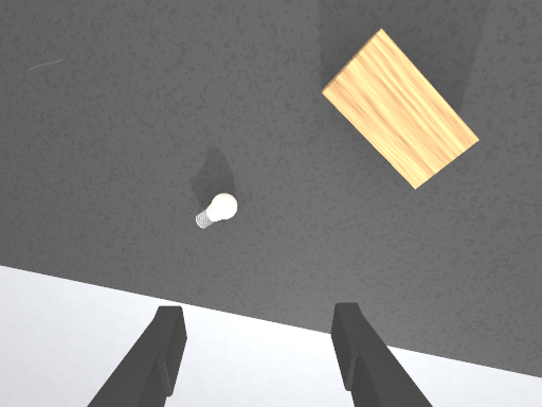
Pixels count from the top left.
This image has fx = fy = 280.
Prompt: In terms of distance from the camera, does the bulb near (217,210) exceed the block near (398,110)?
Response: yep

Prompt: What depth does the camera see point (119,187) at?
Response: 9.0 inches

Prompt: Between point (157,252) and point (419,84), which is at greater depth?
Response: point (157,252)

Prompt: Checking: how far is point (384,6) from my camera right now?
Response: 6.2 inches

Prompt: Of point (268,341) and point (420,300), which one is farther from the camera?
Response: point (268,341)

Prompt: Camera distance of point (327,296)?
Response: 9.4 inches

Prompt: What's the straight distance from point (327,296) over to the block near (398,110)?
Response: 6.2 inches

